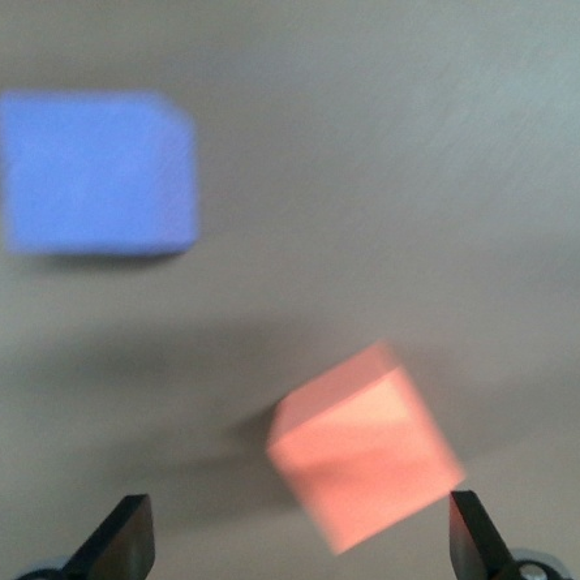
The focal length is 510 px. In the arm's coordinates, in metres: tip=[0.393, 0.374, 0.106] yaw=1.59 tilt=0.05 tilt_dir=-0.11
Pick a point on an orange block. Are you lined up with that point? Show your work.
Orange block: pixel (366, 445)
Where the gripper would land: (310, 441)
Error right in the picture ≈ 0.023 m
Error up in the picture ≈ -0.001 m
Picture right, in the arm's axes = (cos(yaw), sin(yaw)) = (cos(1.59), sin(1.59)) = (-0.019, 1.000)
Picture up, in the arm's axes = (-sin(yaw), cos(yaw)) = (-1.000, -0.019)
Move = error right × picture right + error up × picture up = 0.023 × (-0.019, 1.000) + (-0.001) × (-1.000, -0.019) = (0.001, 0.023) m
Goal = tip + move = (0.393, 0.374) + (0.001, 0.023) = (0.394, 0.397) m
Length of the move = √(0.001² + 0.023²) = 0.023 m
Lined up (within 0.02 m)? 0.023 ≥ 0.02, so no
